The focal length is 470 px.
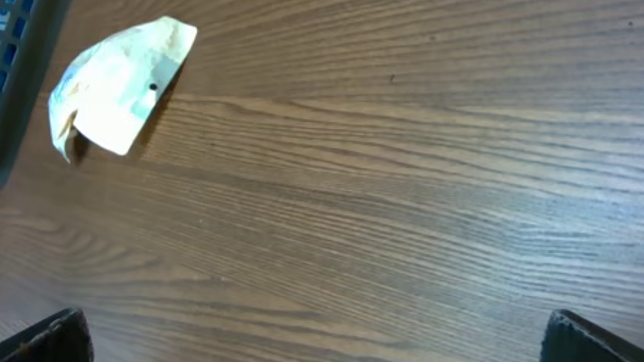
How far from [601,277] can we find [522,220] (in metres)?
0.052

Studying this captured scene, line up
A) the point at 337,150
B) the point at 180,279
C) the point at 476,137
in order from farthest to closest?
the point at 180,279
the point at 337,150
the point at 476,137

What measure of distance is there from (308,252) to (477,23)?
0.690 feet

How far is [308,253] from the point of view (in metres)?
0.367

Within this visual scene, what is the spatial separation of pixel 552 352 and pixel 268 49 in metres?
0.382

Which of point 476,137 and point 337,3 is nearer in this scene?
point 476,137

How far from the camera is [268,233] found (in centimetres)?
39.1

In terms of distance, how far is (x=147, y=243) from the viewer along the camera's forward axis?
465 mm

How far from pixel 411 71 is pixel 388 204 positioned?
0.102 m

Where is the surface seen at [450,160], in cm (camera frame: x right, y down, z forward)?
(8.8, -1.5, 32.2)

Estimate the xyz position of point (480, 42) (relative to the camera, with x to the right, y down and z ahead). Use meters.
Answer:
(0.112, -0.098, 0.325)

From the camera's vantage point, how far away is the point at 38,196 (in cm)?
58.9

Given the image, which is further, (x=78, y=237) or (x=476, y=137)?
(x=78, y=237)

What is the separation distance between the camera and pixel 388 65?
36.0cm

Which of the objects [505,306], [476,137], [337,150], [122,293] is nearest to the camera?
[505,306]

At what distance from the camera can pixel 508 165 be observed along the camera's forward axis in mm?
302

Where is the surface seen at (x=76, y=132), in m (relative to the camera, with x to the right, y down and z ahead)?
(-0.283, -0.056, 0.528)

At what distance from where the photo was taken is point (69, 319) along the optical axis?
88mm

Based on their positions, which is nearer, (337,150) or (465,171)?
(465,171)

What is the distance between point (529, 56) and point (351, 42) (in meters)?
0.140

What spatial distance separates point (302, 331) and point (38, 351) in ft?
0.965

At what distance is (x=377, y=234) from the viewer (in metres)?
0.340

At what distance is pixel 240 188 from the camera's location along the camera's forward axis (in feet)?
1.361
